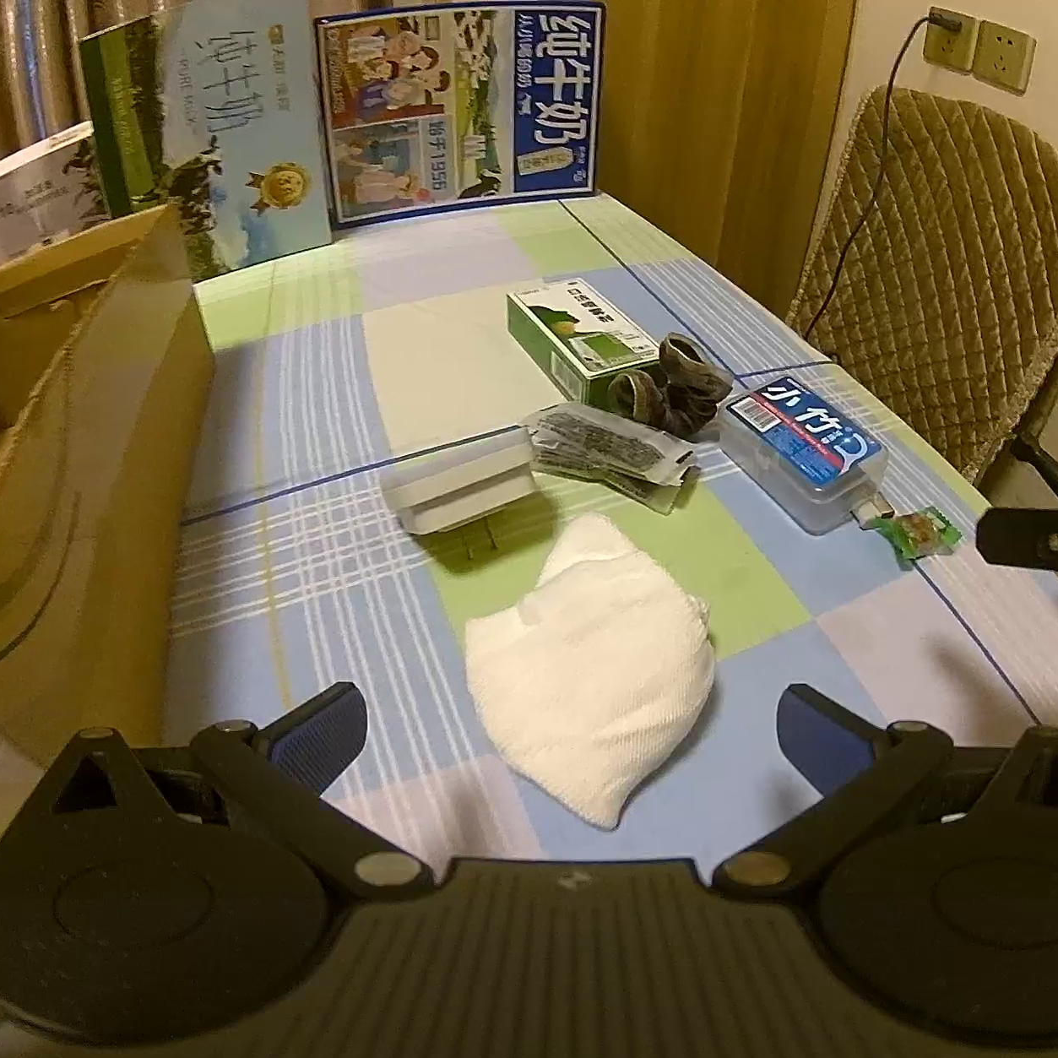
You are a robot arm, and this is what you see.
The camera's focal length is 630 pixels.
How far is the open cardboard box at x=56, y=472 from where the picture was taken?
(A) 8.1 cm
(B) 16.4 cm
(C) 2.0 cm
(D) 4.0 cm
B
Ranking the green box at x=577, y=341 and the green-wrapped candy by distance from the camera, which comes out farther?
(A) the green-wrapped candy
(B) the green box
B
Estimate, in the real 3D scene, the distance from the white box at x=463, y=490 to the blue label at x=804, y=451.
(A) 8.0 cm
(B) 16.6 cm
B
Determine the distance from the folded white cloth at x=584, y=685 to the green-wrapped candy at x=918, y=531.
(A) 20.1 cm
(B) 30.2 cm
A
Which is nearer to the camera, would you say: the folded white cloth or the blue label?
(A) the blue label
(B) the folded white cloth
B
